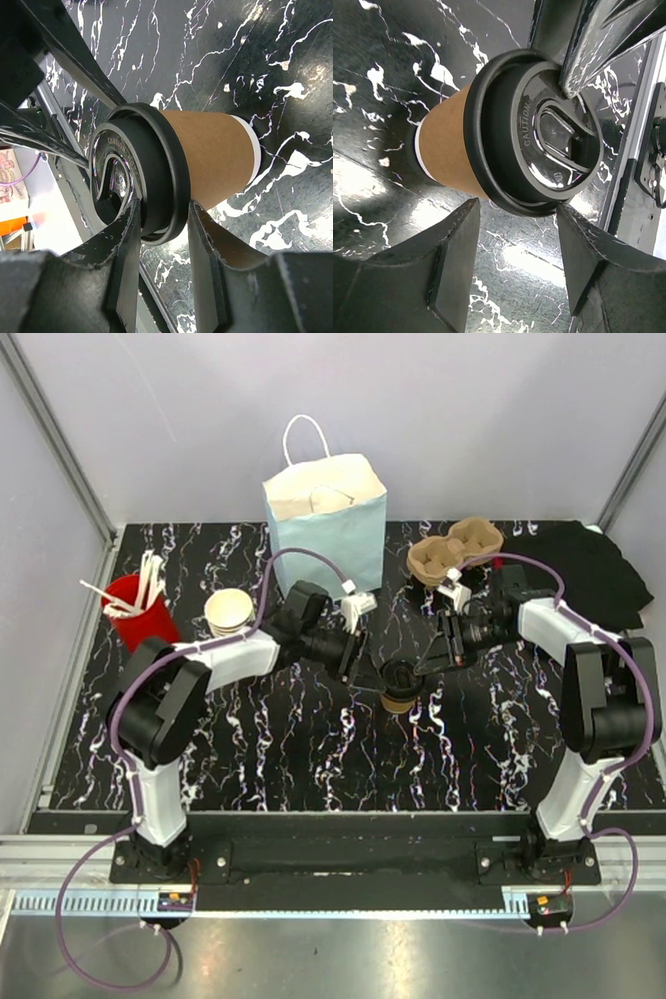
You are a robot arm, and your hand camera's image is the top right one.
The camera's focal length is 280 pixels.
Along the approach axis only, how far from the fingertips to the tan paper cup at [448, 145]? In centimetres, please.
About 2.4 centimetres along the axis.
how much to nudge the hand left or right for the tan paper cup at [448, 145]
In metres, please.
Should be 0.038 metres to the left.
